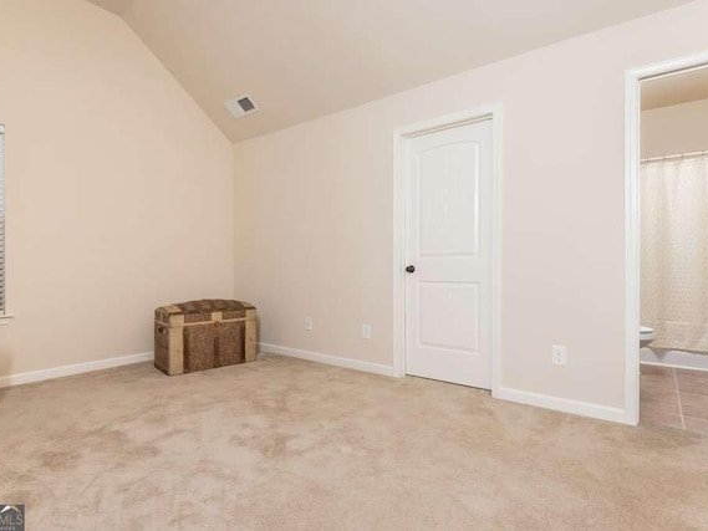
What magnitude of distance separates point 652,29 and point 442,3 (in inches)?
44.5

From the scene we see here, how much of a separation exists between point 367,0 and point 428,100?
31.1 inches

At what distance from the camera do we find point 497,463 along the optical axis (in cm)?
193

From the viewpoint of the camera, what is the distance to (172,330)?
11.5 ft

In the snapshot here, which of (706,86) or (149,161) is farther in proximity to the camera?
(149,161)

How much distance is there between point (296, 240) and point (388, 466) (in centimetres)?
259

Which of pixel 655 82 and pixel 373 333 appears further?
pixel 373 333

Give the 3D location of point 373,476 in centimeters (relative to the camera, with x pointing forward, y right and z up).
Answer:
(180, 8, -86)

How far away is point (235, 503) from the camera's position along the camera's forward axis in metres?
1.59

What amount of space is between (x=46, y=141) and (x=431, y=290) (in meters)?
3.17

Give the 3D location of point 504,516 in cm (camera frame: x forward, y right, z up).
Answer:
(152, 51, -86)

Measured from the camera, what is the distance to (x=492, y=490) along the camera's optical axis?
1.70 meters

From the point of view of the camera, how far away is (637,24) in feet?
7.89

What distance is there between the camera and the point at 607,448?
6.88 feet

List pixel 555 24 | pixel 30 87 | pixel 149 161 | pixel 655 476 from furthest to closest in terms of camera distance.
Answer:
1. pixel 149 161
2. pixel 30 87
3. pixel 555 24
4. pixel 655 476

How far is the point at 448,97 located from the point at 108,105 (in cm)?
282

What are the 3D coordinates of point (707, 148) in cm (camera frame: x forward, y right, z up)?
(364, 286, 95)

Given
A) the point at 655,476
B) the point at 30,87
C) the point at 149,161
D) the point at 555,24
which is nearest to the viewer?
the point at 655,476

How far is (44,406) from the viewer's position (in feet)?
8.79

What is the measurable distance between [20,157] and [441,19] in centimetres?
314

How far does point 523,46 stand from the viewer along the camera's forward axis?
2735 mm

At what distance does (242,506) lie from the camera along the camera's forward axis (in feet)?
5.14

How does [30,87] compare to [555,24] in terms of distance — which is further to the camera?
[30,87]
